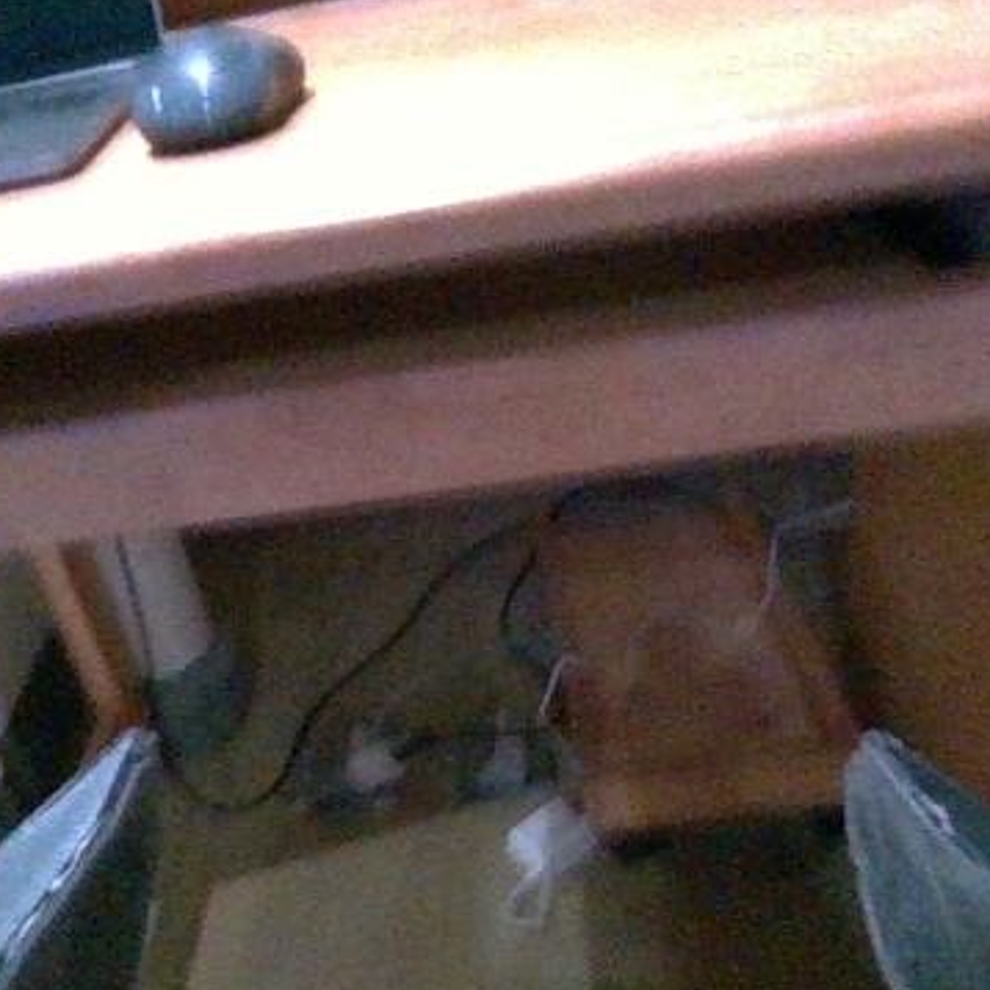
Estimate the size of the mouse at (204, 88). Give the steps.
True size ≈ 6.9 cm
Edges: (134, 103), (302, 69)
Size in pixels = sqrt((302 - 134)^2 + (103 - 69)^2) = 171 px
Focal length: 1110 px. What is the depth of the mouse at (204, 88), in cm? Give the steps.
Distance from the camera = focal length * true size / size in pixels = 1110 * 6.9 / 171 = 44.8 cm
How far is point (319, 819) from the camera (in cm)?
109.8
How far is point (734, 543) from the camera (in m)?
1.115
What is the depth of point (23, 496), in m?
0.401
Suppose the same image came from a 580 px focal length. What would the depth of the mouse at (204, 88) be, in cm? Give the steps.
Distance from the camera = focal length * true size / size in pixels = 580 * 6.9 / 171 = 23.4 cm
